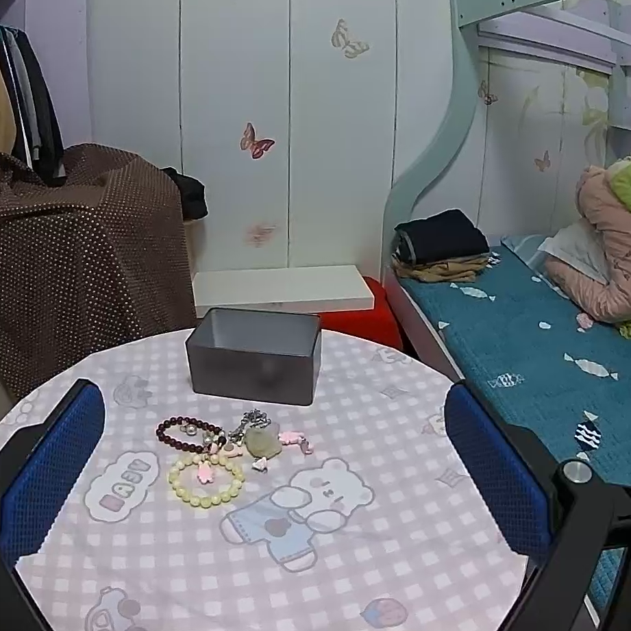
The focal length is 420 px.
> Which way should the cloth at x=440, y=237 slide to reach the nearer side edge of the photo, right or left?
Right
> Pulling the cloth at x=440, y=237 toward the side edge of the photo it's farthest from: right or left?
Left
